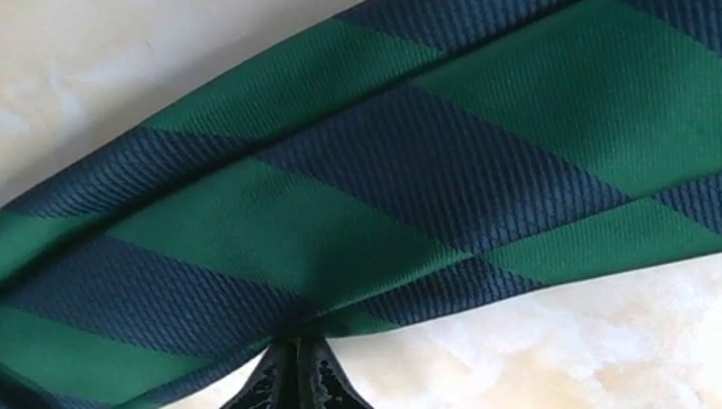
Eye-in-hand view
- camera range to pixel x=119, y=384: 0.141m.
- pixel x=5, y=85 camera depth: 0.123m.
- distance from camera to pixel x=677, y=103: 0.110m.
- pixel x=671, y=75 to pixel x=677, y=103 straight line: 0.005m.
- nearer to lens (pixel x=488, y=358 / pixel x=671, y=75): Pixel x=671, y=75.
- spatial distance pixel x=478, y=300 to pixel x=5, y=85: 0.099m.
